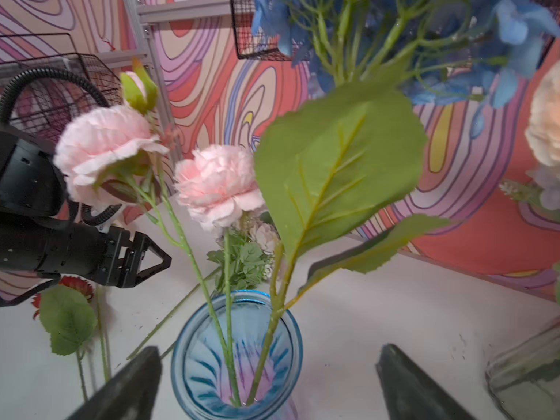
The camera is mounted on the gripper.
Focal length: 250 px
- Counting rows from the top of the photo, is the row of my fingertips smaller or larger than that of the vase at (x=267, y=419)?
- smaller
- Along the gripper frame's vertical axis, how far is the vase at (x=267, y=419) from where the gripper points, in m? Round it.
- down 0.09 m
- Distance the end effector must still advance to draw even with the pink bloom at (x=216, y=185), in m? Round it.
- 0.11 m
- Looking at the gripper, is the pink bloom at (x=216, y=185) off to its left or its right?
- left
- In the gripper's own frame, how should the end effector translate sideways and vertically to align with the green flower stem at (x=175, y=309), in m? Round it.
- left 0.18 m / down 0.27 m
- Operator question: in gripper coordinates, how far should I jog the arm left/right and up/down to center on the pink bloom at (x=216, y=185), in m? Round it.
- left 0.04 m / up 0.03 m
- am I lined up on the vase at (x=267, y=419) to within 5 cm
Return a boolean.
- false
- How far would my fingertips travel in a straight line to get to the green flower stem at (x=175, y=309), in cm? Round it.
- 43 cm
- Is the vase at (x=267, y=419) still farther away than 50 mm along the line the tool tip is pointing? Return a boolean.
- false
